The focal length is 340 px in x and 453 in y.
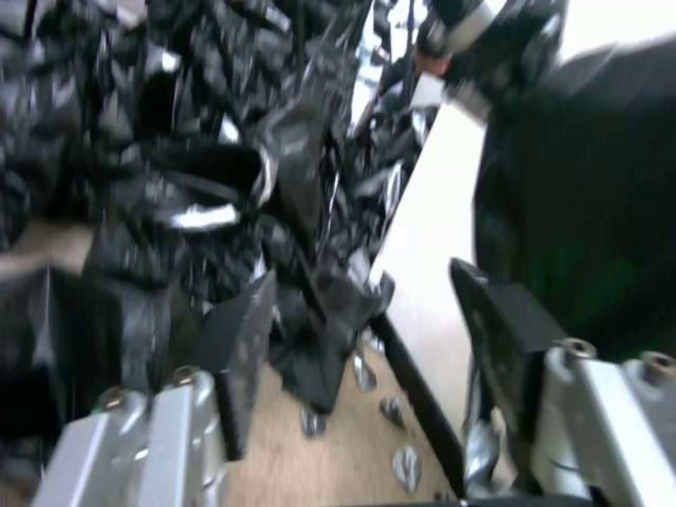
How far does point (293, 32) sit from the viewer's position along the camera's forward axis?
2.546 feet

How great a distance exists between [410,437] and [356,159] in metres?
0.503

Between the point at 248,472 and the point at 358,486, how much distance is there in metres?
0.171

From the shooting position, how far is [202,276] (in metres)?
0.586

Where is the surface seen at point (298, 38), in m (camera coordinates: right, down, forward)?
(-0.084, -0.373, 0.778)

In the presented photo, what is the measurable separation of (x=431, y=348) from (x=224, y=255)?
435 mm

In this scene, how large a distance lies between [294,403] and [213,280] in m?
0.211

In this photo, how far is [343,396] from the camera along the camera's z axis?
2.088 feet

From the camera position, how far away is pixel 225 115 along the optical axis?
0.719 meters

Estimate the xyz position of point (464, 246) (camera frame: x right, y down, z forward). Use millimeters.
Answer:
(252, -15, 672)

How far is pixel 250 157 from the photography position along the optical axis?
58.2 centimetres

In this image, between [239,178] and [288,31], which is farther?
[288,31]

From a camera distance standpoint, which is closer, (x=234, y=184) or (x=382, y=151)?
(x=234, y=184)

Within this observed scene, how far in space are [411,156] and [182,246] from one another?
57.9 cm

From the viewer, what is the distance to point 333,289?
782 mm

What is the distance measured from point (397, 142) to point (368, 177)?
0.114 m

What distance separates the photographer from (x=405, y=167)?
2.862 feet

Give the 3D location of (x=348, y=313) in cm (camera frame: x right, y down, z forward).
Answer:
(2.8, 9.2, 74.7)

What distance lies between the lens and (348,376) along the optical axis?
67.9 cm

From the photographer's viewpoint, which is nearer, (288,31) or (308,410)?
(308,410)

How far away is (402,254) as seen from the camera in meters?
0.831
